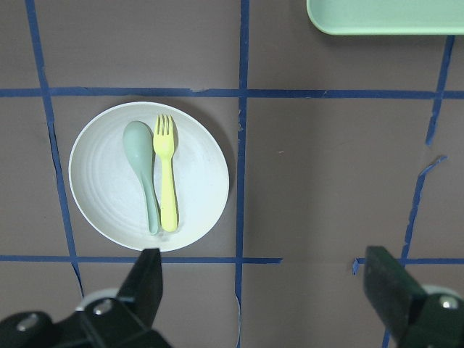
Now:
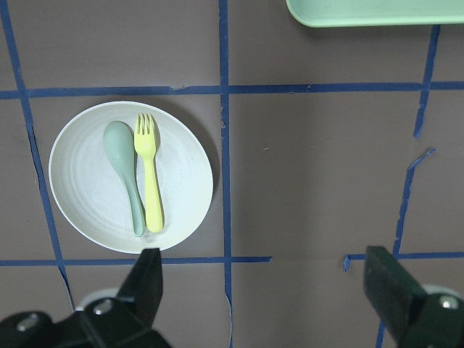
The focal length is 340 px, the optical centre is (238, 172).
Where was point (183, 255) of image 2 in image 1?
[195, 255]
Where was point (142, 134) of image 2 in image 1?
[161, 135]
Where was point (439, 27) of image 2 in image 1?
[454, 38]
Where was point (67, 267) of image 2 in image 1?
[80, 263]
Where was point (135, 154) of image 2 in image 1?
[154, 153]
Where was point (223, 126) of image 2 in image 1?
[240, 129]
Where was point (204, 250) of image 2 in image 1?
[216, 250]
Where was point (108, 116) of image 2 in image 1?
[128, 116]
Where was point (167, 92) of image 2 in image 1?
[187, 94]
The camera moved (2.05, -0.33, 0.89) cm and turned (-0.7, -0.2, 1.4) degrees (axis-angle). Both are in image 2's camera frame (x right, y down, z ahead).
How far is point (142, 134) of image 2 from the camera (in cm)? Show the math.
Same point in image 1: (161, 135)
Lens distortion: small
Without the rotation = (161, 135) rotated by (0.7, 0.2, -1.4) degrees = (161, 133)
Shift in x = 161 - 142 = 19 px
Pixels from centre = 161 - 238 = -77 px
Depth = (focal length × move right - pixels from centre × move ahead) / shift = (340 × 2.05 - (-77) × 0.89) / 19 = (697 - (-68.53)) / 19 = 765.53 / 19 = 40.3 cm
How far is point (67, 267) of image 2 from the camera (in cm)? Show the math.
Same point in image 1: (80, 263)
Lens distortion: small
Without the rotation = (80, 263) rotated by (0.7, 0.2, -1.4) degrees = (84, 262)
Shift in x = 84 - 67 = 17 px
Pixels from centre = 84 - 238 = -154 px
Depth = (focal length × move right - pixels from centre × move ahead) / shift = (340 × 2.05 - (-154) × 0.89) / 17 = (697 - (-137.06)) / 17 = 834.06 / 17 = 49.1 cm
